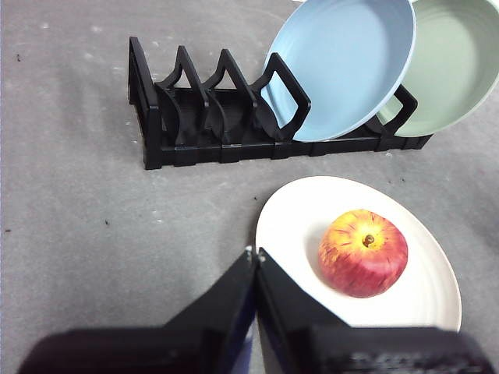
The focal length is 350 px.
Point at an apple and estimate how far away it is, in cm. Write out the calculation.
Pixel: (362, 248)
Edge pixels: (343, 292), (381, 216)
Size in the image = sqrt((381 - 343)^2 + (292 - 216)^2) = 85 px
Physical size ≈ 7.4 cm
Distance from the camera = focal length * physical size / size in the image = 350 * 7.4 / 85 = 30.5 cm
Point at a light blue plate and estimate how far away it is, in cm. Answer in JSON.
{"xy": [347, 48], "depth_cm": 42.5}
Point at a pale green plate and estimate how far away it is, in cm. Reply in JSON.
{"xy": [453, 73], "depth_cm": 47.0}
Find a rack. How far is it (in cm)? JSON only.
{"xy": [201, 122], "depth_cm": 35.6}
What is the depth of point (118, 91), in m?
0.432
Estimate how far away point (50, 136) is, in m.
0.356
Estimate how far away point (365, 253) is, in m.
0.287
